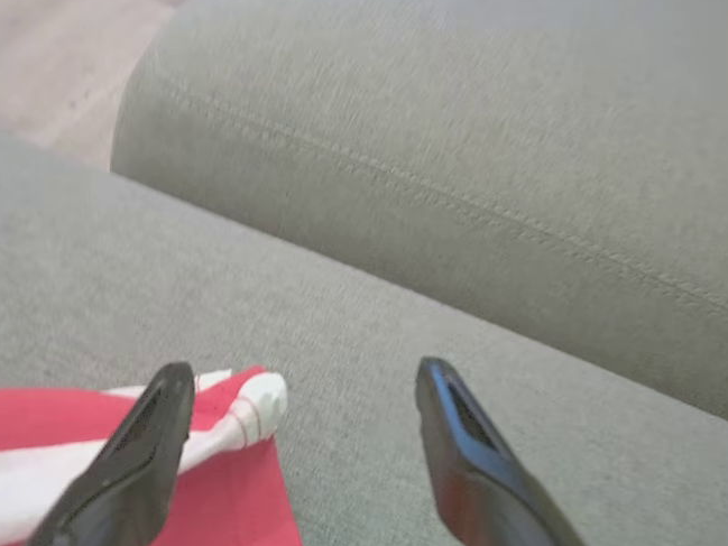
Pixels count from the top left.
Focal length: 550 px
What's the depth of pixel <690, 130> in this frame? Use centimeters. It's roughly 39.2 cm from the lens.
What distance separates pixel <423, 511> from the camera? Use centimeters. Roughly 17.5 cm.
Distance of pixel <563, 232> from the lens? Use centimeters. Looks like 34.4 cm.
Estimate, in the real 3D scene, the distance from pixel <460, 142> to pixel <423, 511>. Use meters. Close to 0.241 m.
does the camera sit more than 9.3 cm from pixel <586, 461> Yes
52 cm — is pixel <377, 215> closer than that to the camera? Yes
